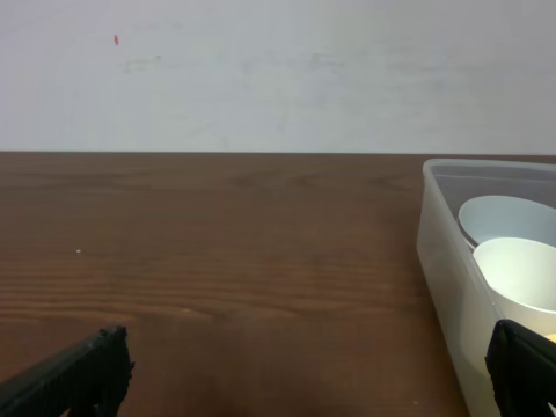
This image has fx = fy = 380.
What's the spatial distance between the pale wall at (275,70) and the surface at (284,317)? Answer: 0.373 m
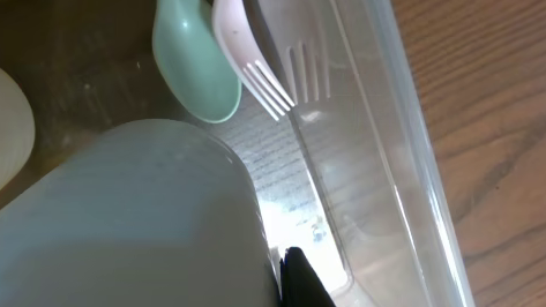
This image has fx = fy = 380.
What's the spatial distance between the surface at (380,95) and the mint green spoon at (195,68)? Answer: 0.089 m
